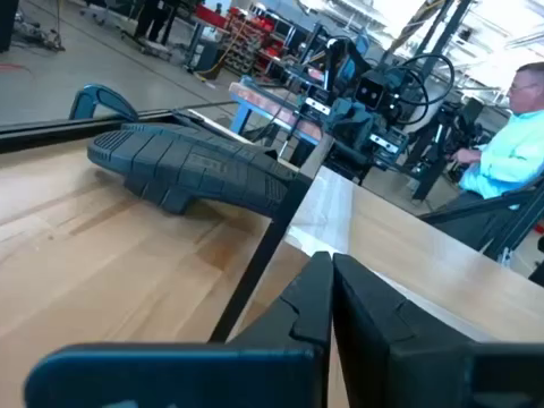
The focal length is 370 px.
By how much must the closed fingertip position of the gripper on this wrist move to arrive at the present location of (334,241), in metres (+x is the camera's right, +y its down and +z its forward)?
(0.024, 0.006, 0.143)

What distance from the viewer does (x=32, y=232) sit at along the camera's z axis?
1.161 feet

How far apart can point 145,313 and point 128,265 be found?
0.208 ft

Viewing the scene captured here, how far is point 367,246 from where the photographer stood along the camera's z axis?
0.903 ft

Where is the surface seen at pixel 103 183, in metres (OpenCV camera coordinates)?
(-0.211, -0.026, 0.482)

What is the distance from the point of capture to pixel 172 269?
392 mm

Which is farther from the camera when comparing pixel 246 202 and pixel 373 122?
pixel 373 122

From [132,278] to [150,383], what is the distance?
0.34 m

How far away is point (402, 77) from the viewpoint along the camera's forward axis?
62.7 cm

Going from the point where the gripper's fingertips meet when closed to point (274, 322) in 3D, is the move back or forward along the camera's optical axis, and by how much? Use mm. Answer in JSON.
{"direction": "back", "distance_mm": 43}

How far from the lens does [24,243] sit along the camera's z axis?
13.35 inches

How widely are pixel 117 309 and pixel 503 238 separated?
720 millimetres

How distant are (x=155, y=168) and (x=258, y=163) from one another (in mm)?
178

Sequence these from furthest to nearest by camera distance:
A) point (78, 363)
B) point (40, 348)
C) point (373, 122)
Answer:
point (373, 122) → point (40, 348) → point (78, 363)

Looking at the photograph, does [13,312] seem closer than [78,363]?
No

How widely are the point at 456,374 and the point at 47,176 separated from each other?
0.49 m

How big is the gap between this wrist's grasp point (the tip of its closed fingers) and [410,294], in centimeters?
15.2

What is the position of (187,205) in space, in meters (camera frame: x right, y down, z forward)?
(-0.107, 0.002, 0.482)

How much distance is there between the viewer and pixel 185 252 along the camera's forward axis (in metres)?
0.43

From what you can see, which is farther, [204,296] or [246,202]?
[246,202]

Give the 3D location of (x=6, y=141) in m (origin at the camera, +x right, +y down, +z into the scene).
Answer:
(-0.308, -0.073, 0.452)

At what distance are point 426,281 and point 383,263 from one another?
40mm

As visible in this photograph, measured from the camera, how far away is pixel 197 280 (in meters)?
0.39

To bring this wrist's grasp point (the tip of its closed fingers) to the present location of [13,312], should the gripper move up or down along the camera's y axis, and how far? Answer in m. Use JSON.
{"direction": "down", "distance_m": 0.058}

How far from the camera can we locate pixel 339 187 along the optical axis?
369 millimetres

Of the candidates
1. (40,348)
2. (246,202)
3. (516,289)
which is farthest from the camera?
(246,202)

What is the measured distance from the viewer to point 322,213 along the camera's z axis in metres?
0.29
